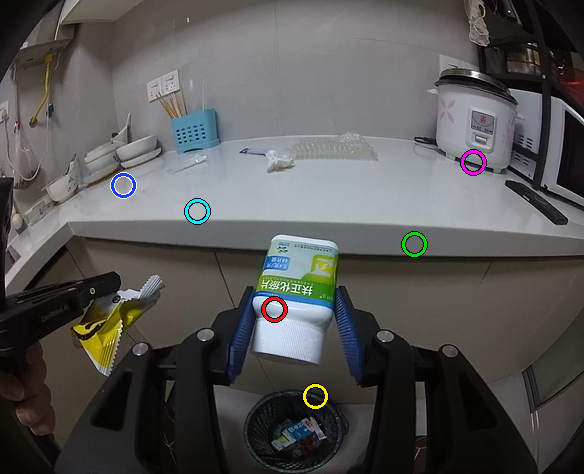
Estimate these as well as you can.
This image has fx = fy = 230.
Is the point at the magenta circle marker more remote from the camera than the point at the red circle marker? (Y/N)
Y
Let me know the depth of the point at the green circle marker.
In camera coordinates, the point at the green circle marker has a depth of 21.2 centimetres.
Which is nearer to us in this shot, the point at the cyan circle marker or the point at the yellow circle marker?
In the depth comparison of the point at the cyan circle marker and the point at the yellow circle marker, the closer one is the point at the cyan circle marker.
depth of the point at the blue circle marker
From where the picture was taken, the point at the blue circle marker is about 44.8 centimetres away.
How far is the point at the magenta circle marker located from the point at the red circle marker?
The straight-line distance between the point at the magenta circle marker and the point at the red circle marker is 56.0 centimetres.
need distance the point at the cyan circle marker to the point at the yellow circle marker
The actual distance between the point at the cyan circle marker and the point at the yellow circle marker is close to 60.3 centimetres.
